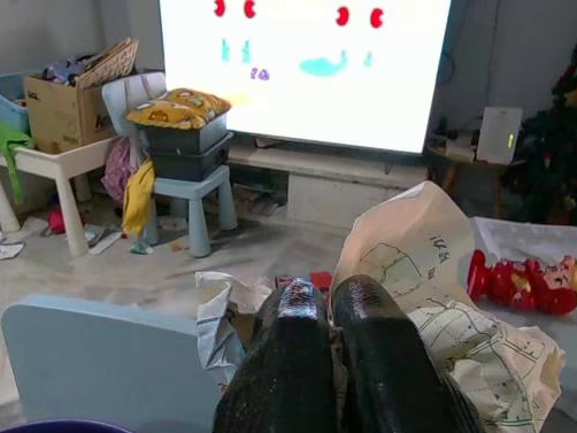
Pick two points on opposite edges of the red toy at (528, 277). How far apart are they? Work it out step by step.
Actual size: about 8.9 cm
Edges: (526, 310), (530, 259)
Size in the image = sqrt((530 - 526)^2 + (310 - 259)^2) = 51 px
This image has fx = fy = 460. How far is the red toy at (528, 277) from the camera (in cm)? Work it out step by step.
Distance = focal length * actual size / size in the image = 460 * 8.9 / 51 = 80.3 cm
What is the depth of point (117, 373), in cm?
49.8
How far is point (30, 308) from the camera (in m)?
0.504
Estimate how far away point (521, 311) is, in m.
0.801
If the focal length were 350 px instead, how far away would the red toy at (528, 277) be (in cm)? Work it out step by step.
Distance = focal length * actual size / size in the image = 350 * 8.9 / 51 = 61.1 cm
